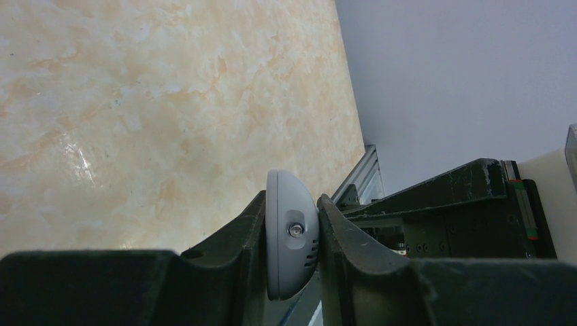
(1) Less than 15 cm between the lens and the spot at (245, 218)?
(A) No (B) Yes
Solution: (B)
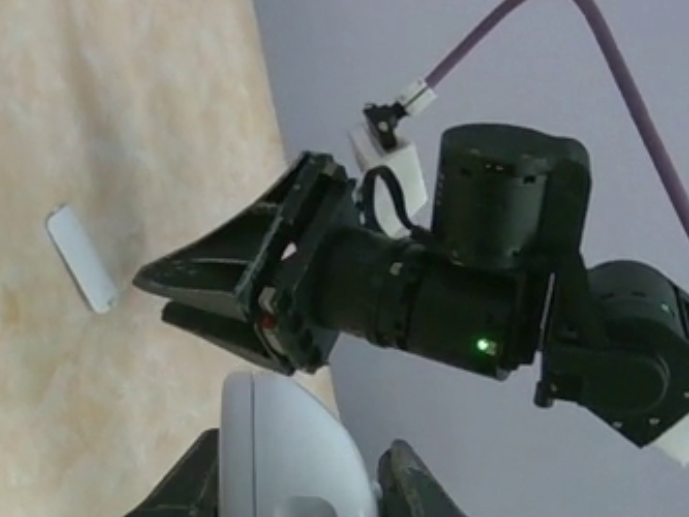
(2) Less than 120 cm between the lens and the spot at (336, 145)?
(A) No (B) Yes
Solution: (B)
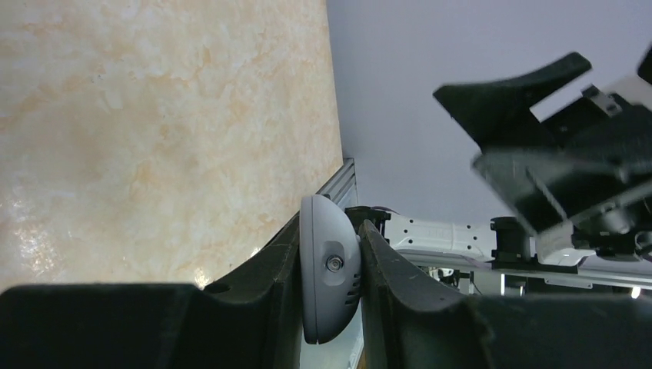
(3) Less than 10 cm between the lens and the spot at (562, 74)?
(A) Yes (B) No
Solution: (B)
